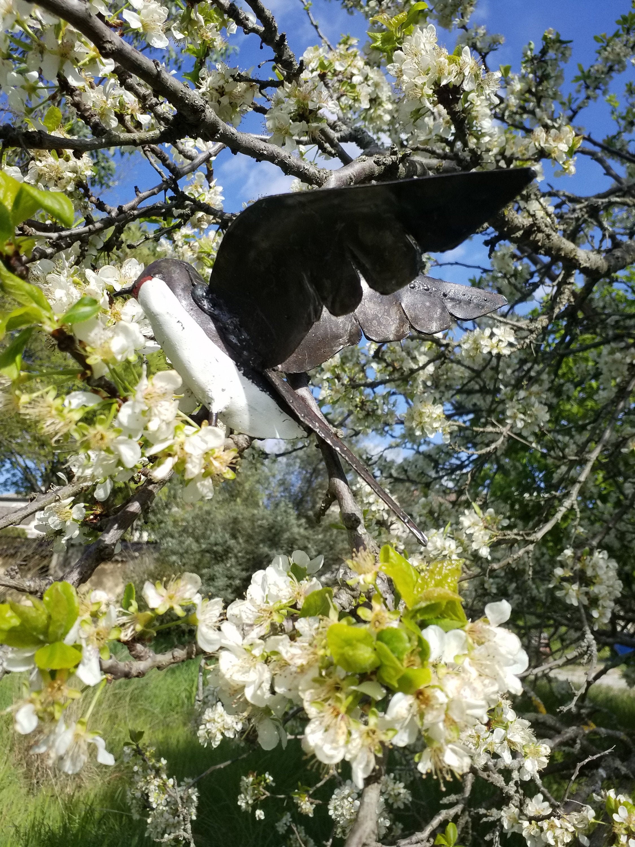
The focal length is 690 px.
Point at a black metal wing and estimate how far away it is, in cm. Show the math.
Pixel: (339, 251)
Opposite edges: (207, 310), (529, 168)
Span in pixels = sqrt((529 - 207)^2 + (310 - 168)^2) = 352 px
True span ≈ 17.6 cm
Distance from the camera = focal length * true span / span in pixels = 690 * 17.6 / 352 = 34.5 cm
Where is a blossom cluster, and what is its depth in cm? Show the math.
Pixel: (360, 664)
Opposite edges: (207, 644), (520, 687)
Span in pixels = sqrt((520 - 207)^2 + (687 - 644)^2) = 316 px
True span ≈ 11.7 cm
Distance from the camera = focal length * true span / span in pixels = 690 * 11.7 / 316 = 25.5 cm
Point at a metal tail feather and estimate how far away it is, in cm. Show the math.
Pixel: (339, 448)
Opposite edges: (266, 370), (427, 543)
Span in pixels = sqrt((427 - 266)^2 + (543 - 370)^2) = 236 px
True span ≈ 12.8 cm
Distance from the camera = focal length * true span / span in pixels = 690 * 12.8 / 236 = 37.4 cm
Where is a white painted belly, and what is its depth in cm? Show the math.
Pixel: (212, 368)
Opposite edges: (139, 290), (274, 436)
Span in pixels = sqrt((274 - 139)^2 + (436 - 290)^2) = 199 px
True span ≈ 10.9 cm
Distance from the camera = focal length * true span / span in pixels = 690 * 10.9 / 199 = 37.8 cm
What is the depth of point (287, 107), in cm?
52.1
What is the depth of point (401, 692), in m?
0.244
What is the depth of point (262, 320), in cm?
39.2
